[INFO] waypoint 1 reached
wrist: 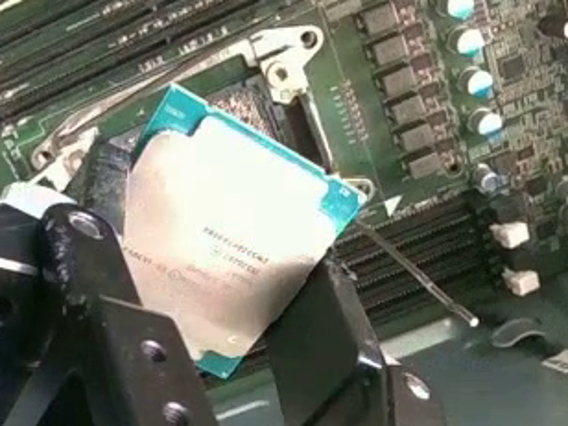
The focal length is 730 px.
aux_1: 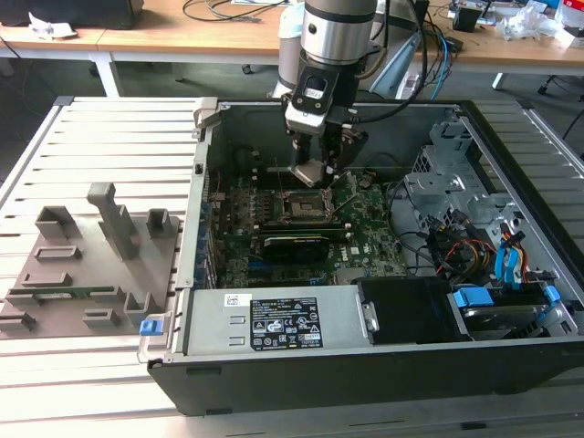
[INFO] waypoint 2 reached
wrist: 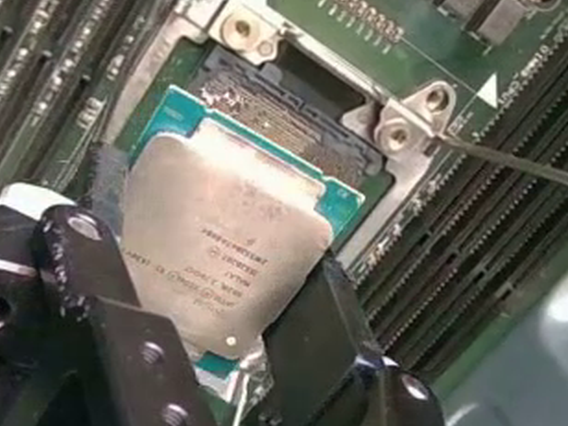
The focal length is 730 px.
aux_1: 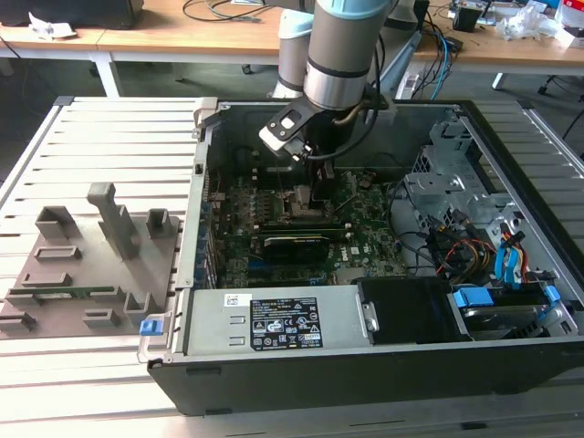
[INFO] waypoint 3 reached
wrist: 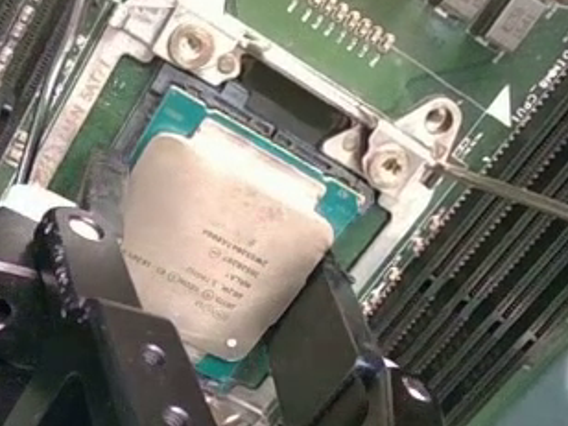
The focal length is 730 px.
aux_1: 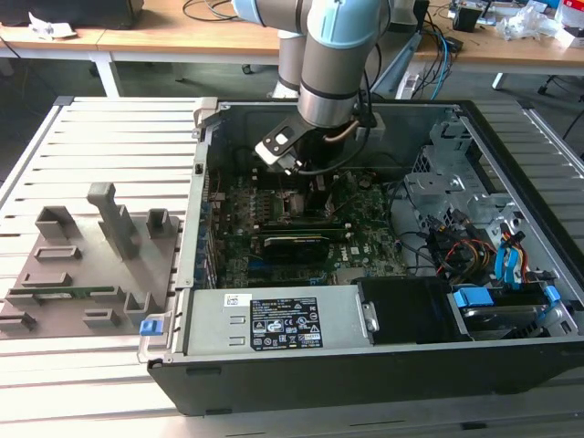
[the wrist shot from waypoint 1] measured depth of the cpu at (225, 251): 0.146 metres.
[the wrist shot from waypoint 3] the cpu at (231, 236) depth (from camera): 0.145 metres.
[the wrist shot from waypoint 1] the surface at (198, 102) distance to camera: 0.136 metres.
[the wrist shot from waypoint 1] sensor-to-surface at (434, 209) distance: 0.276 metres.
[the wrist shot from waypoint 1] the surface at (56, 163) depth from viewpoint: 0.234 metres.
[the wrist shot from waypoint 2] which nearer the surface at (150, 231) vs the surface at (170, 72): The surface at (150, 231).
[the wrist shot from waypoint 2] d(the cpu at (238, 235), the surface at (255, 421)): 0.092 metres.
